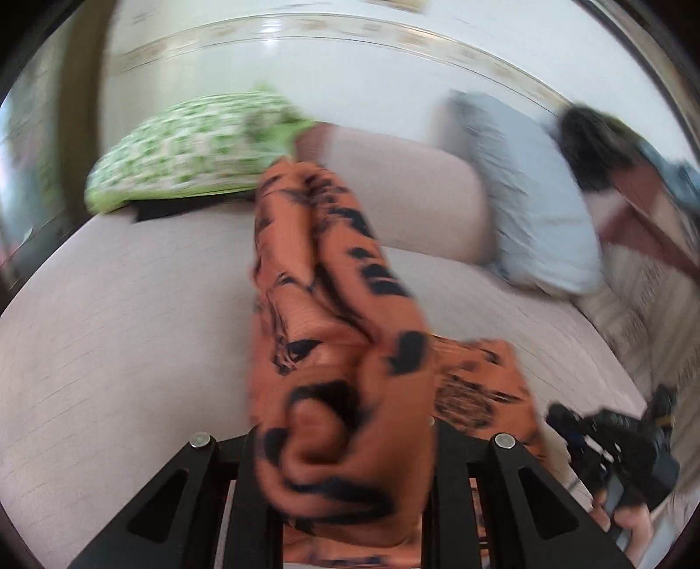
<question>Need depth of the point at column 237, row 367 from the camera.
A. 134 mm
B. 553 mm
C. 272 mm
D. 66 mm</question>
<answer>C</answer>
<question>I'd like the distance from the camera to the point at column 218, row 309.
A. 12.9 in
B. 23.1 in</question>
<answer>A</answer>
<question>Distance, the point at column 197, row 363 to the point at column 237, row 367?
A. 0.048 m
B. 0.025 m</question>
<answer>A</answer>
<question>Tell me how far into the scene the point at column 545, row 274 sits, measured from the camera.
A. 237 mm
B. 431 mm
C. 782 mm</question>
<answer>B</answer>
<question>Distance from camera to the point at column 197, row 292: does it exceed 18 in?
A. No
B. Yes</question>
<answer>A</answer>
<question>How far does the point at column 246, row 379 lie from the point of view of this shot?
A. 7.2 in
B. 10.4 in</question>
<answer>B</answer>
